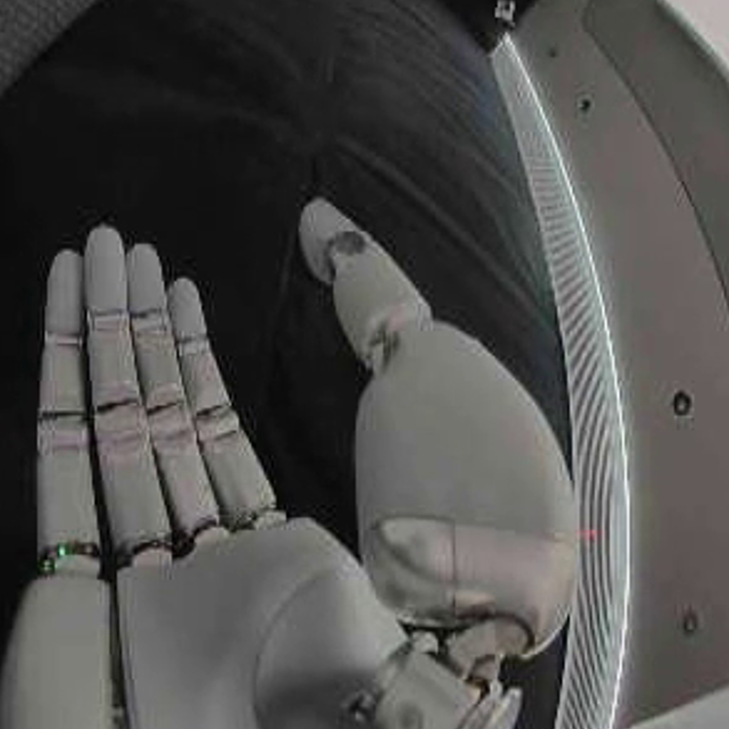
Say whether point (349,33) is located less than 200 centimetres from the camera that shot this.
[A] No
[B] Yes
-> B
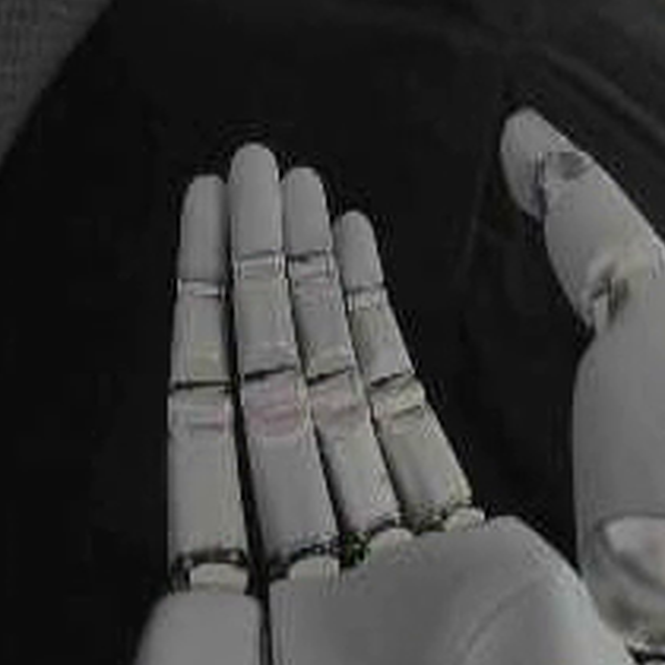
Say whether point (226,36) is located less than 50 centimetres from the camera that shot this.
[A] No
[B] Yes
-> A
